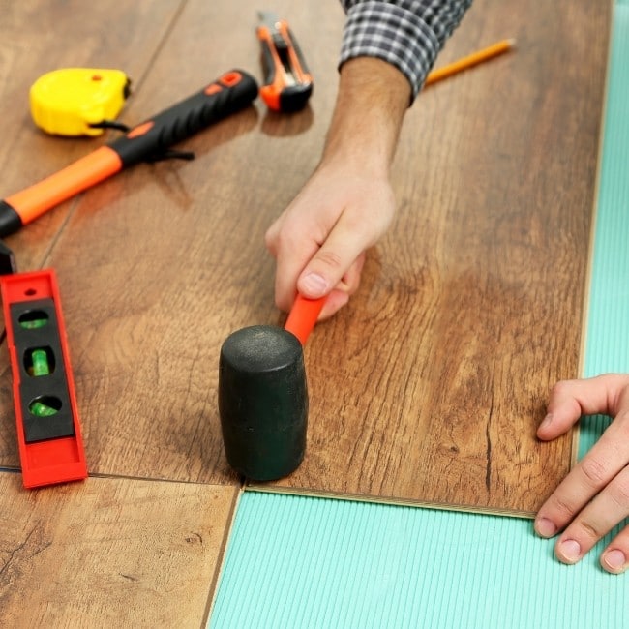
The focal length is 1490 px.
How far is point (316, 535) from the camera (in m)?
1.058
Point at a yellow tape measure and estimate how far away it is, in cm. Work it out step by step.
Position in the image: (77, 100)
Endpoints: (31, 109), (130, 89)
Span in the image = sqrt((130 - 31)**2 + (109 - 89)**2) = 101 px
Actual span ~ 9.2 cm
Depth = focal length * actual span / span in the image = 1490 * 9.2 / 101 = 135.7 cm
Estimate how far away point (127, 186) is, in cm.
131.7
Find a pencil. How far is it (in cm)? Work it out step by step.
Position in the image: (469, 61)
Endpoints: (424, 82), (515, 41)
Span in the image = sqrt((515 - 424)**2 + (82 - 41)**2) = 100 px
Actual span ~ 9.8 cm
Depth = focal length * actual span / span in the image = 1490 * 9.8 / 100 = 146.0 cm
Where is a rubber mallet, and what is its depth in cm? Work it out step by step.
Position in the image: (265, 394)
Endpoints: (254, 479), (298, 295)
Span in the image = sqrt((298 - 254)**2 + (479 - 295)**2) = 189 px
Actual span ~ 12.9 cm
Depth = focal length * actual span / span in the image = 1490 * 12.9 / 189 = 101.7 cm
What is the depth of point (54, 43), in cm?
148.5
